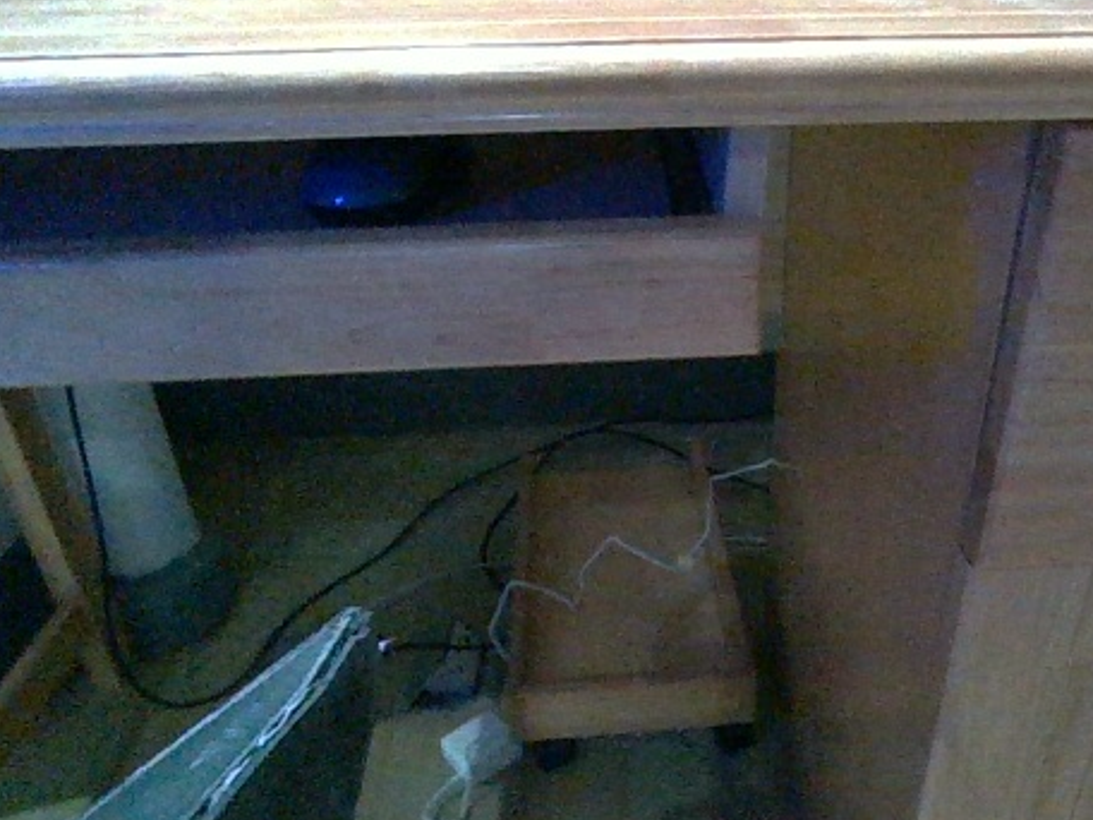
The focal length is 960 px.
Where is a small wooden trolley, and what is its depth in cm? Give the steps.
Pixel: (626, 615)
Edges: (514, 605), (734, 590)
Apparent size = sqrt((734 - 514)**2 + (605 - 590)**2) = 221 px
Physical size ~ 22.6 cm
Distance = focal length * physical size / apparent size = 960 * 22.6 / 221 = 98.2 cm
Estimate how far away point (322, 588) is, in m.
1.16
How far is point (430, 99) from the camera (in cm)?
29.4
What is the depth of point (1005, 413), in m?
0.39
